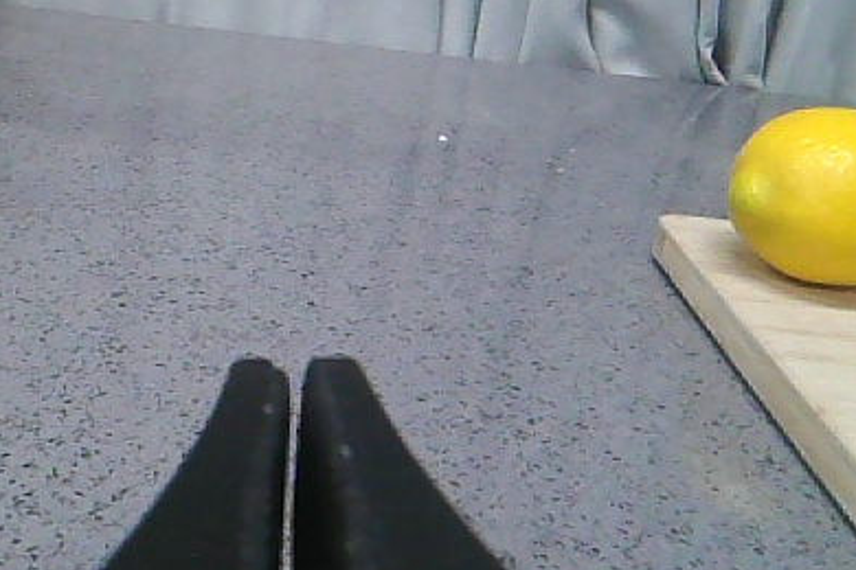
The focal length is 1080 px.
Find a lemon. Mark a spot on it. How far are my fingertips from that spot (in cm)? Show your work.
Where the fingertips would meet: at (293, 436), depth ~ 11.6 cm
Lemon: at (846, 194), depth ~ 36.9 cm
Forward = object depth - fingertip depth = 36.9 - 11.6 = 25.3 cm
Right of the fingertips ~ 18.6 cm
Down from the fingertips ~ -1.1 cm
Straight-line distance = sqrt(forward**2 + right**2 + down**2) = sqrt(25.3**2 + 18.6**2 + (-1.1)**2) = 31.4 cm
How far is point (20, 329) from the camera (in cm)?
34.4
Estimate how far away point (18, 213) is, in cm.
42.9
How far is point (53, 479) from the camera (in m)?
0.275
